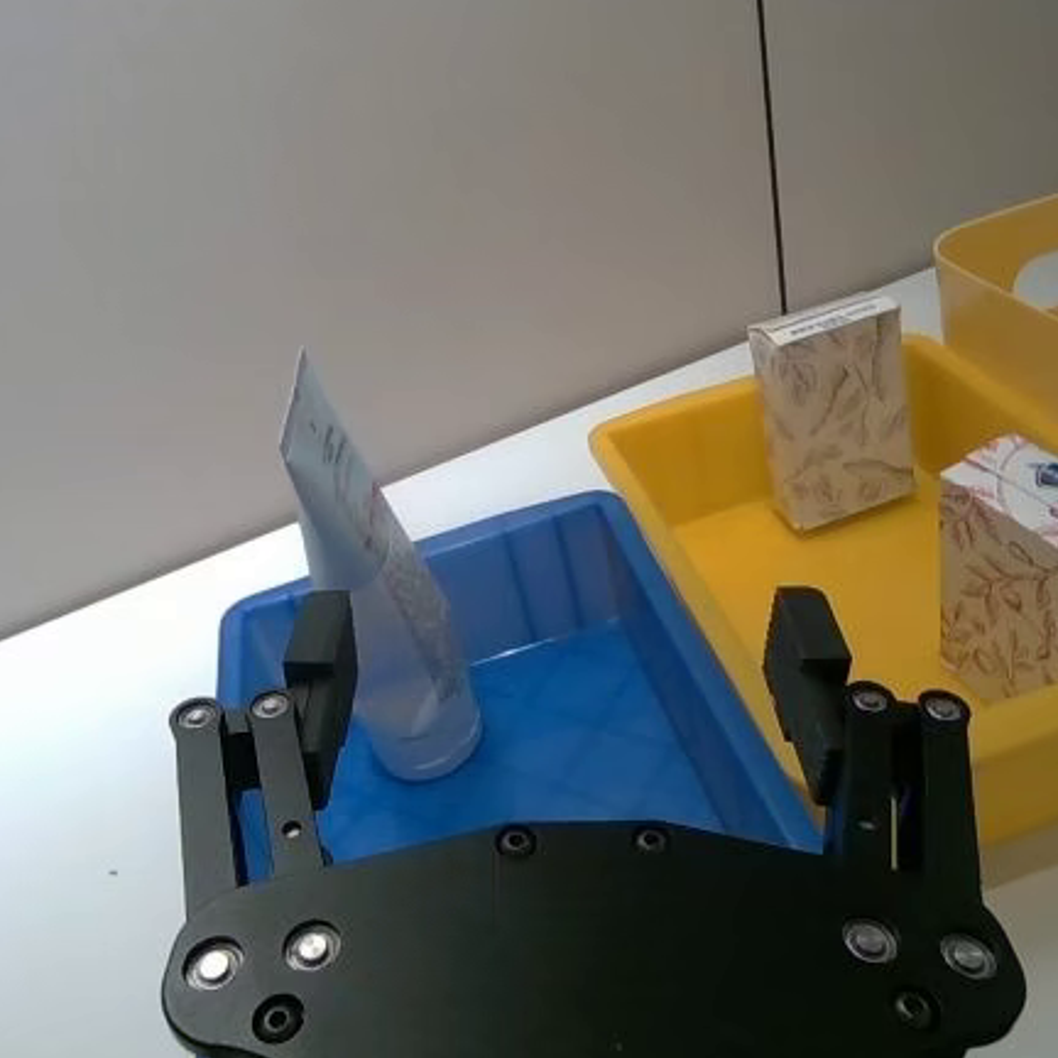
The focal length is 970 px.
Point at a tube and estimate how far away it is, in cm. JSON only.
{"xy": [375, 608], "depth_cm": 29.3}
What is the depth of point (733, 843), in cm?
11.9
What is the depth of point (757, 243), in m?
0.569
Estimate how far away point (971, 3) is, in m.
0.564
